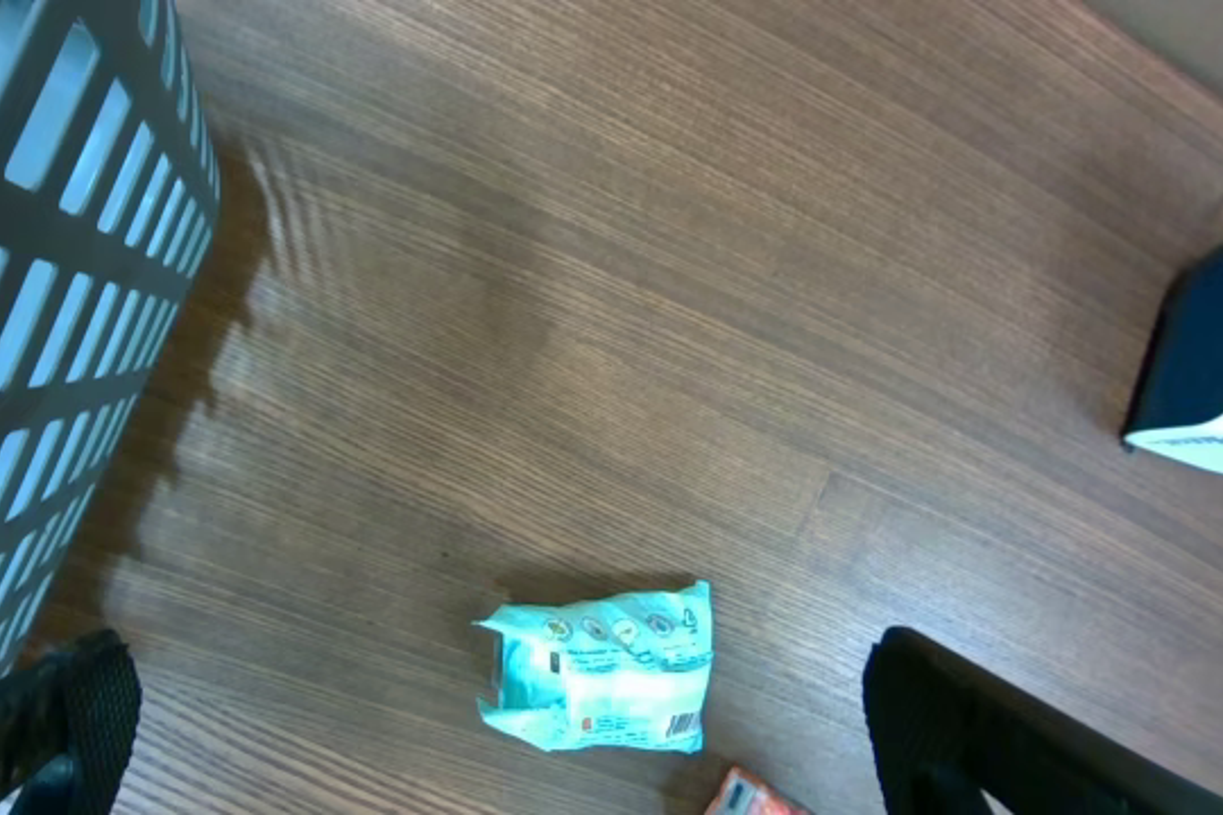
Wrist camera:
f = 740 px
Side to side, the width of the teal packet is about 6.2 centimetres.
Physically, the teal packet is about 9.8 centimetres in length.
